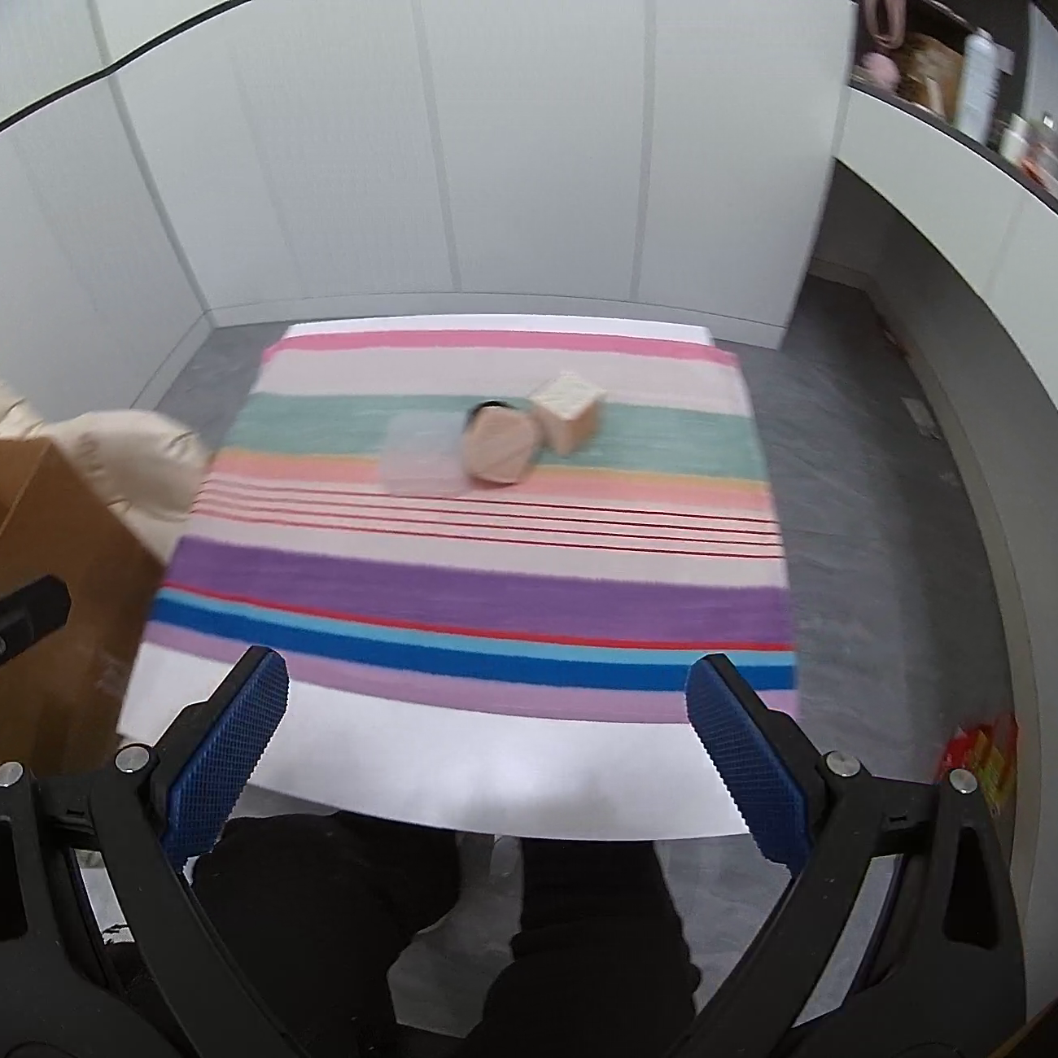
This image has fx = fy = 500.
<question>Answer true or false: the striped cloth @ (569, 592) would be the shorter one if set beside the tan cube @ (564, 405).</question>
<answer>false</answer>
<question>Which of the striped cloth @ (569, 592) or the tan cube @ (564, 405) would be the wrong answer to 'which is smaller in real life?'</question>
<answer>the striped cloth</answer>
